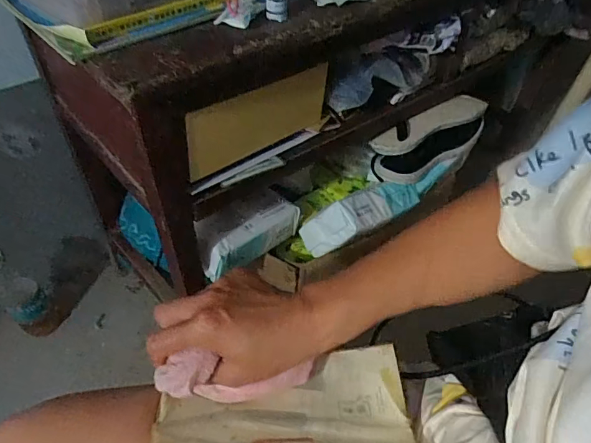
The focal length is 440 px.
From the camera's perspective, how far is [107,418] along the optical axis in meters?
0.371

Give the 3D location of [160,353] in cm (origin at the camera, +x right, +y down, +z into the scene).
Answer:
(-10.1, 9.9, 32.9)

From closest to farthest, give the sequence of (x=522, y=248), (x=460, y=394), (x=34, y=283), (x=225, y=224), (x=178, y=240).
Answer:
1. (x=522, y=248)
2. (x=460, y=394)
3. (x=178, y=240)
4. (x=225, y=224)
5. (x=34, y=283)

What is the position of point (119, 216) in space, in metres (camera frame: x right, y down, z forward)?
(-0.340, -0.010, 0.847)

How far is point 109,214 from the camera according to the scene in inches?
33.69

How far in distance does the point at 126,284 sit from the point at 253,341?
0.710m

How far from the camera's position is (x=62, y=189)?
801 millimetres

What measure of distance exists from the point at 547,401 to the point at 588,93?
0.859 m

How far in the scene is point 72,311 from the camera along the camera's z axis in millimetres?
901

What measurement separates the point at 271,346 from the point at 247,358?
0.020m

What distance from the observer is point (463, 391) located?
1.182 feet

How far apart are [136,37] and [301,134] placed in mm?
250

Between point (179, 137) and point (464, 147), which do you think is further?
point (464, 147)

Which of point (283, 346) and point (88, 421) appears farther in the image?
point (88, 421)

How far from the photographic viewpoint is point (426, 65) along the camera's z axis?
69.3 cm

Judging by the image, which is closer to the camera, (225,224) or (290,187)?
(225,224)

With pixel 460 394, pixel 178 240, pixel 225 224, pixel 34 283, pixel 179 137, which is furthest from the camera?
pixel 34 283

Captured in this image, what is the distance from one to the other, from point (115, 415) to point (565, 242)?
377mm

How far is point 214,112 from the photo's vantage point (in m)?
0.454

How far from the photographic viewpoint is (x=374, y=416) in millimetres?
351

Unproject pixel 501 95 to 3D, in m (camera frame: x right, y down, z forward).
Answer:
(0.493, -0.302, 1.049)

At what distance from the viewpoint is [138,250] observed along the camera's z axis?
0.833 meters

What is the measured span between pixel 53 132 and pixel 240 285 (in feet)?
1.901
